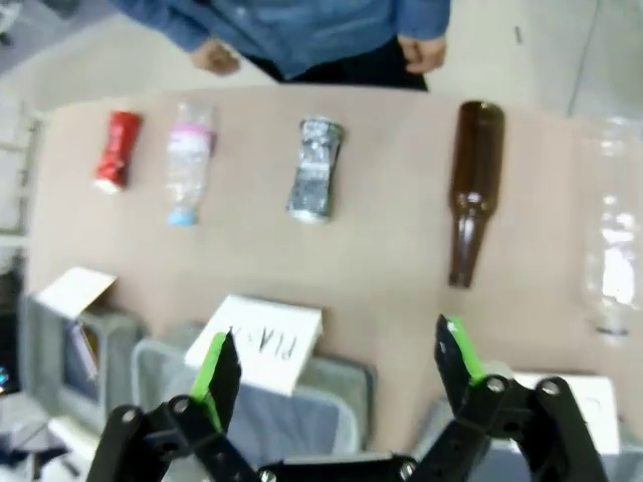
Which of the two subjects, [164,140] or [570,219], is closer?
[570,219]

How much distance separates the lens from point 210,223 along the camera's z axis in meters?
0.452

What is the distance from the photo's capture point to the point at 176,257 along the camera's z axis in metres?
0.465

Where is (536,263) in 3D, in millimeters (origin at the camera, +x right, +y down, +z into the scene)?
(213, 12, 309)

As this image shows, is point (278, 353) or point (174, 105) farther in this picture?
point (174, 105)

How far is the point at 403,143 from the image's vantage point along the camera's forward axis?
1.228ft

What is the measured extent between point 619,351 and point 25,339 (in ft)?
2.614

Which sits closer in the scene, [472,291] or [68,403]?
[472,291]

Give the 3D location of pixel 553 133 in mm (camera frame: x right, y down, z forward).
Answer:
(239, -118, 301)

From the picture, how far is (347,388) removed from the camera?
324 mm

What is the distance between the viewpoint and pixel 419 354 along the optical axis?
0.353 meters

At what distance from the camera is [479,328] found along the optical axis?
0.329m

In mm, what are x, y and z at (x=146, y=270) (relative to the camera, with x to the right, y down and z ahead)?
(-238, 28, 481)

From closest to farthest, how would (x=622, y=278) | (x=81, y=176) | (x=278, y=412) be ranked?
1. (x=622, y=278)
2. (x=278, y=412)
3. (x=81, y=176)

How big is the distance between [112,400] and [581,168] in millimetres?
586

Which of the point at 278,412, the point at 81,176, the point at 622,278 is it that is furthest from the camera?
the point at 81,176

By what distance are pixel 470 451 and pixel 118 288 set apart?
0.538 meters

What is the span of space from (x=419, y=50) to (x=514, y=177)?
0.547ft

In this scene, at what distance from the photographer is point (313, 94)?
0.413 metres

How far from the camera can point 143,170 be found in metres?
0.491

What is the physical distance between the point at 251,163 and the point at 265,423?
0.310 m

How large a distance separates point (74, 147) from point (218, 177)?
37.4 centimetres

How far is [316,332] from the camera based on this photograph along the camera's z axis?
13.43 inches
